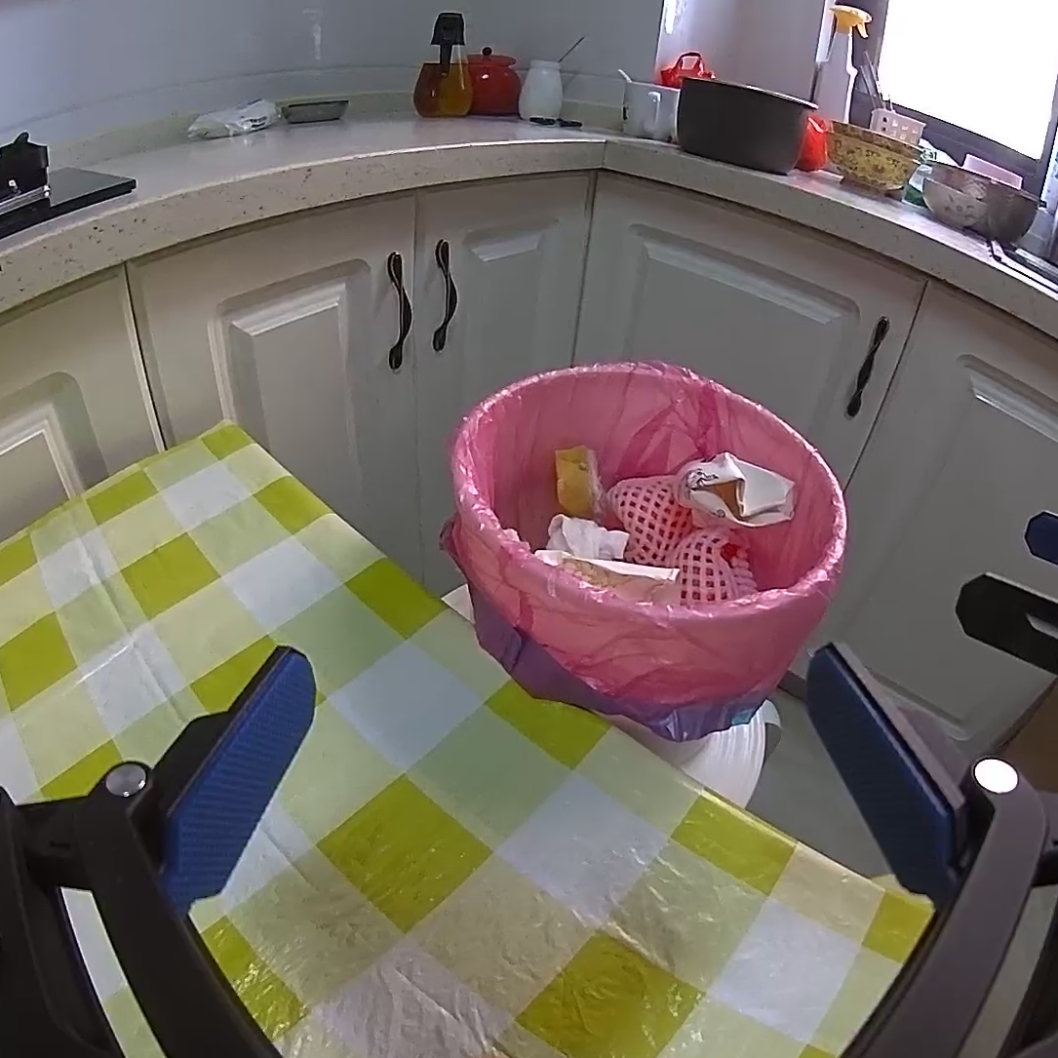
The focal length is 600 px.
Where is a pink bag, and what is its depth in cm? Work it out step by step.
Location: (685, 672)
Opposite edges: (453, 481), (827, 602)
Size in the image = √((827 − 453)² + (602 − 481)²) = 393 px
True size ≈ 20.3 cm
Distance = focal length × true size ÷ size in the image = 600 × 20.3 ÷ 393 = 31.0 cm
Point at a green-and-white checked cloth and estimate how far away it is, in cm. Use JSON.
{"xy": [468, 870], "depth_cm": 22.1}
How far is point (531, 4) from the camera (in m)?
0.854
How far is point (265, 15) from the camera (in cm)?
69.3
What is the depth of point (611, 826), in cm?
24.5
